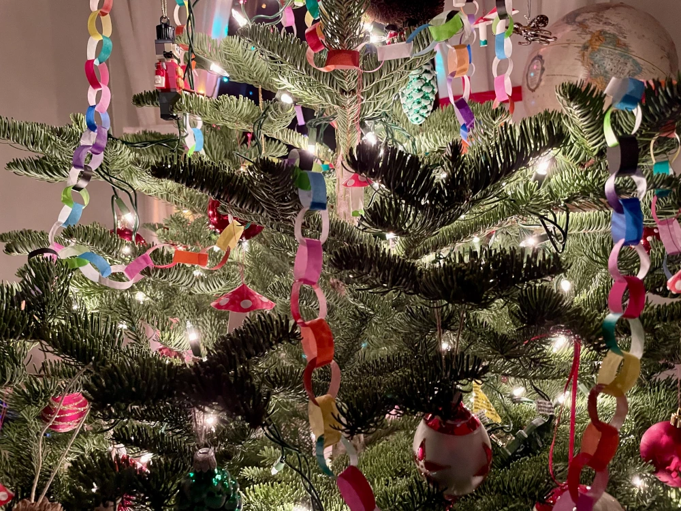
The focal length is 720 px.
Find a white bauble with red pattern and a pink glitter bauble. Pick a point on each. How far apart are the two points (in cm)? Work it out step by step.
White bauble with red pattern: pixel (453, 452), depth ~ 65.3 cm
Pink glitter bauble: pixel (65, 412), depth ~ 90.7 cm
Difference across the image ~ 45.1 cm
Depth difference = 90.7 - 65.3 = 25.4 cm
Total distance = sqrt(difference across the image**2 + depth difference**2) = sqrt(45.1**2 + 25.4**2) = 51.8 cm
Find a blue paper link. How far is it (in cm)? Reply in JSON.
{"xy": [628, 222], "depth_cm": 53.6}
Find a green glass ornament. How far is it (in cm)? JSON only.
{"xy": [419, 94], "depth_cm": 101.9}
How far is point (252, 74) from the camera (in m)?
0.923
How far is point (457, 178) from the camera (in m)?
0.621
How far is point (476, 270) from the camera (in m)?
0.607
